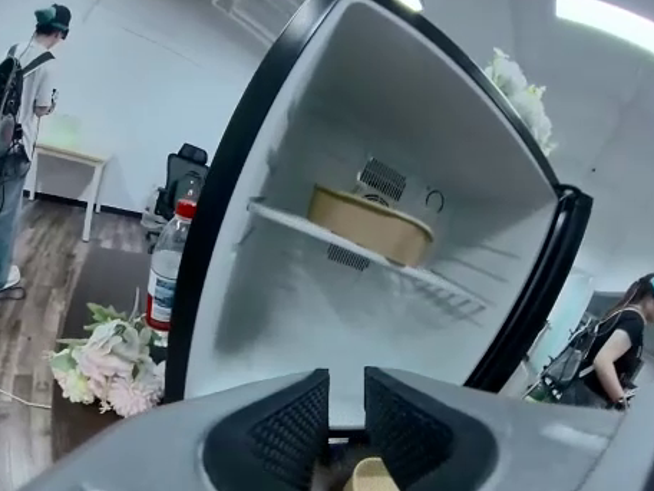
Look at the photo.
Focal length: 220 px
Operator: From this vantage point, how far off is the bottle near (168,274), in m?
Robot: About 0.242 metres from the camera.
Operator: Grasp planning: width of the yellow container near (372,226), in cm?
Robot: 4.9 centimetres, roughly.
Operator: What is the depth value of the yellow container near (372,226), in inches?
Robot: Close to 8.9 inches.
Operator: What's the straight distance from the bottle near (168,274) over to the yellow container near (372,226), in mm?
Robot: approx 274 millimetres
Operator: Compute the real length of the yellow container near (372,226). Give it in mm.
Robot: close to 152 millimetres
